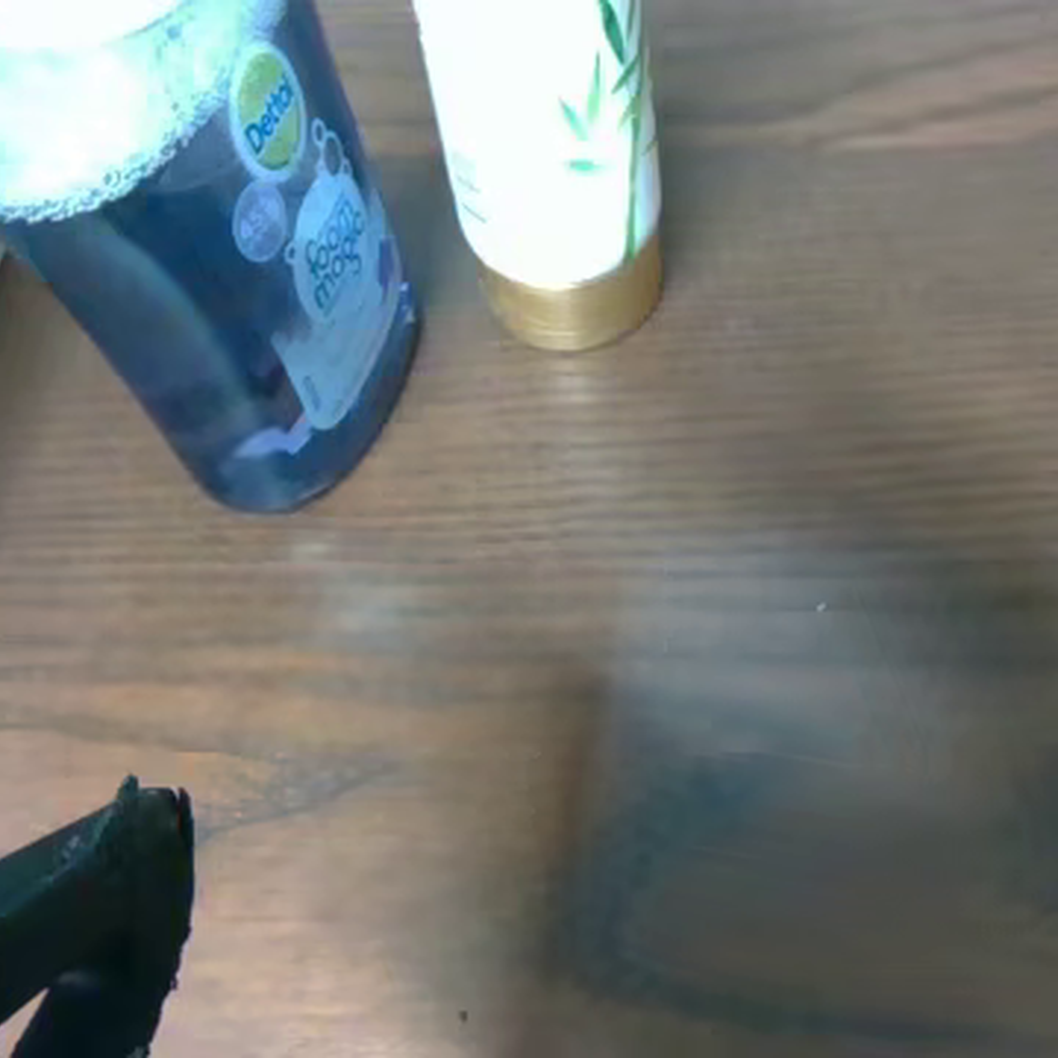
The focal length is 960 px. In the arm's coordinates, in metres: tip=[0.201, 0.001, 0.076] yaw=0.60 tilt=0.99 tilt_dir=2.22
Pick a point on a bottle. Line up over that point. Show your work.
Bottle: pixel (145, 148)
Spot straight below the gripper: (689, 982)
Gap right in the image ≈ -0.082 m
Gap up in the image ≈ 0.110 m
Image right, in the arm's axes = (cos(yaw), sin(yaw)) = (cos(0.60), sin(0.60)) = (0.825, 0.565)
Image up, in the arm's axes = (-sin(yaw), cos(yaw)) = (-0.565, 0.825)
Move = gap right × image right + gap up × image up = -0.082 × (0.825, 0.565) + 0.110 × (-0.565, 0.825) = (-0.130, 0.044) m
Target = tip + move = (0.201, 0.001) + (-0.130, 0.044) = (0.071, 0.045) m
Distance to move = √((-0.130)² + 0.044²) = 0.137 m
Lined up to begin with (within 0.02 m)? 0.137 ≥ 0.02, so no
